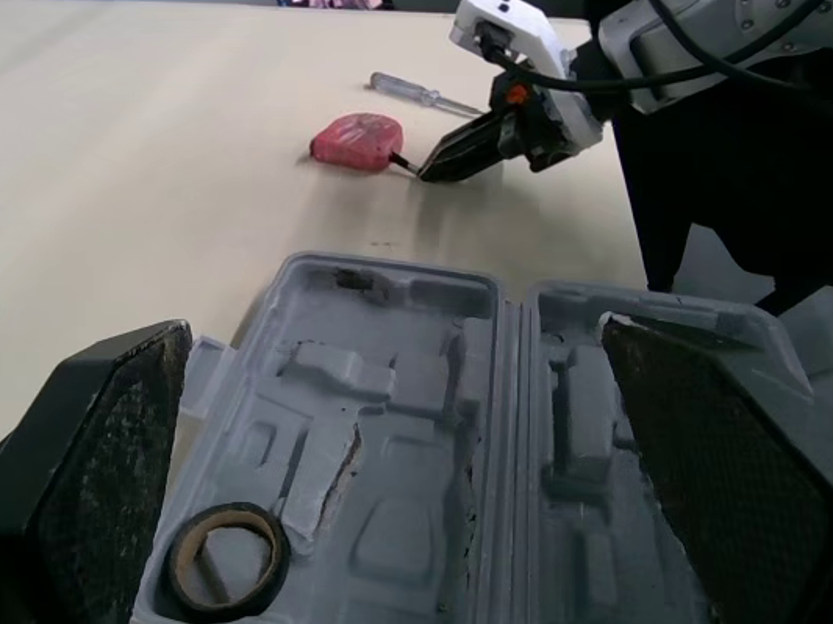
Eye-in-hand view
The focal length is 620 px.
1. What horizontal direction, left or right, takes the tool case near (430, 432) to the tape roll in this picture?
left
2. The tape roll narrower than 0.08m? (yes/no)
yes
